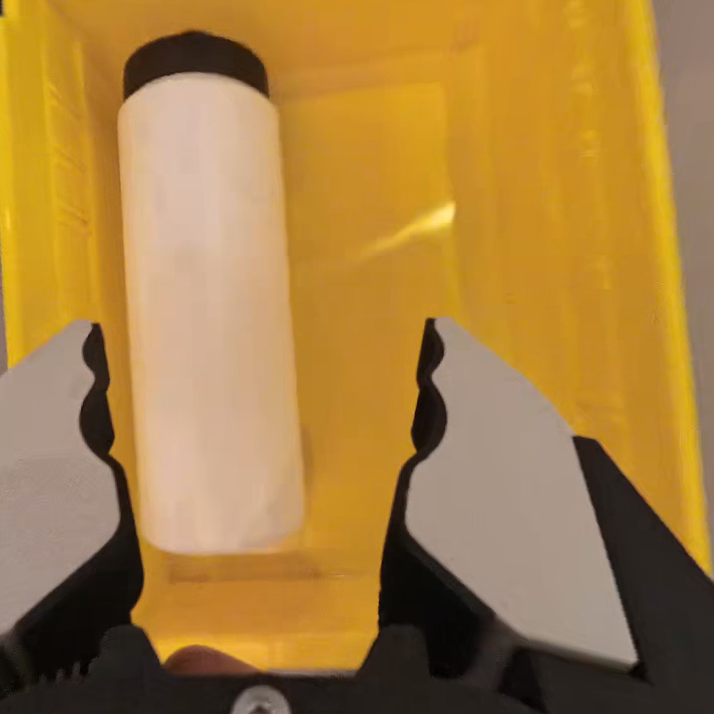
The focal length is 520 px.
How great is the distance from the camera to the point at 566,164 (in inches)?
8.43

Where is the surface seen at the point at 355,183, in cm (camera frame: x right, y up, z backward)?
(-0.4, 8.9, -27.1)

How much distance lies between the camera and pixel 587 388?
214 mm

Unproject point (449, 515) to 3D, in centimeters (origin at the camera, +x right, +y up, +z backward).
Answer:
(1.2, -2.2, -7.7)

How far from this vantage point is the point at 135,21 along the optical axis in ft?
0.712

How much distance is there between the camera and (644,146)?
0.573 feet

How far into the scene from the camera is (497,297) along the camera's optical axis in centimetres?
27.1

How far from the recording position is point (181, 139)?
7.67 inches

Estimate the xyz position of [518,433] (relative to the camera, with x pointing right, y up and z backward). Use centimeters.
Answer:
(2.6, -1.3, -9.4)

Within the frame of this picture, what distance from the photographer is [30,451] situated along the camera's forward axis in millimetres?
76

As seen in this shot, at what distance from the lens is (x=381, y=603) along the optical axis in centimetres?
8.1

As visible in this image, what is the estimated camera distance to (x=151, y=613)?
23.1cm

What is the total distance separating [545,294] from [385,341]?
75 mm
